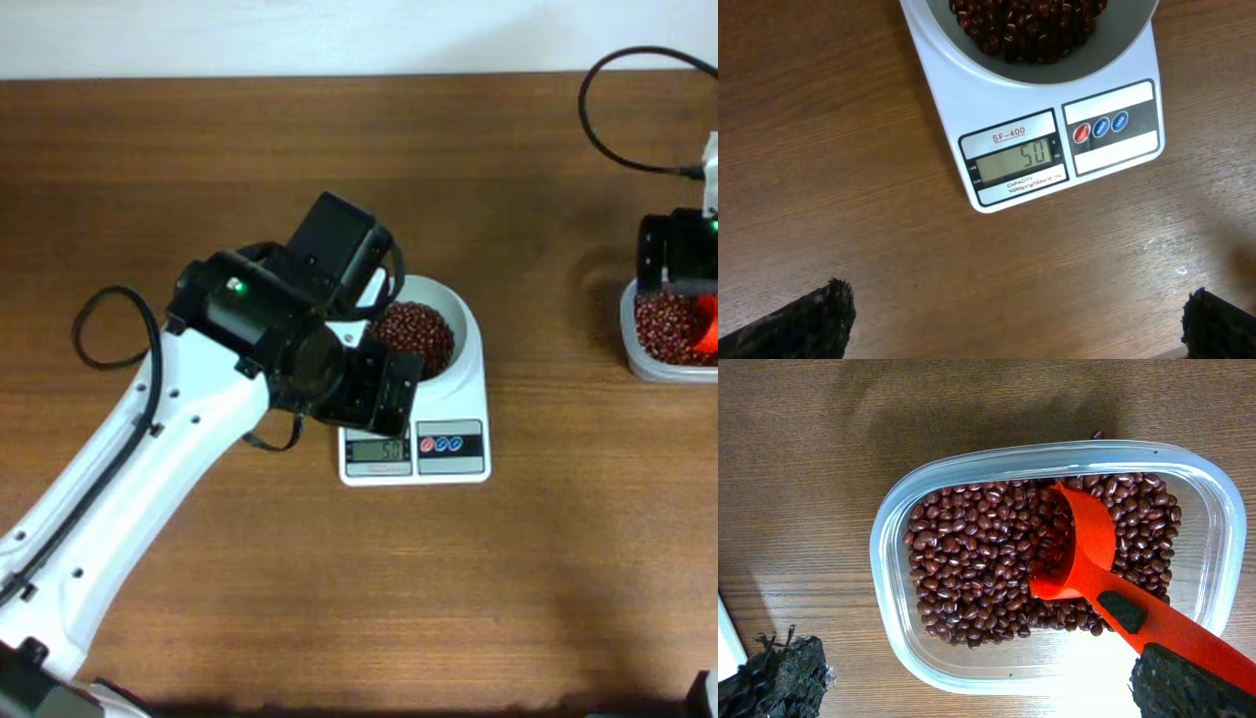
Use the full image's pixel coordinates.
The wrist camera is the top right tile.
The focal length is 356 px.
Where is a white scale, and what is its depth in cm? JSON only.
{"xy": [962, 109], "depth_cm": 23.0}
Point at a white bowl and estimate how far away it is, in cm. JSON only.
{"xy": [1122, 41], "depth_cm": 17.9}
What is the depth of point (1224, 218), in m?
0.314
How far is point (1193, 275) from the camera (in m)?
0.325
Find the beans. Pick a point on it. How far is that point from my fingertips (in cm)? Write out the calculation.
Where the fingertips would meet: pixel (1022, 307), depth ≈ 9.5 cm
Beans: pixel (1025, 11), depth ≈ 19.7 cm
Forward = object depth - fingertip depth = 19.7 - 9.5 = 10.2 cm
Right of the fingertips ≈ 0.1 cm
Down from the fingertips ≈ -12.9 cm
Straight-line distance = sqrt(forward^2 + right^2 + down^2) = sqrt(10.2^2 + 0.1^2 + (-12.9)^2) = 16.4 cm
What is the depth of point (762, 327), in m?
0.067
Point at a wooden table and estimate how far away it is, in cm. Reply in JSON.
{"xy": [807, 149], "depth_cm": 24.2}
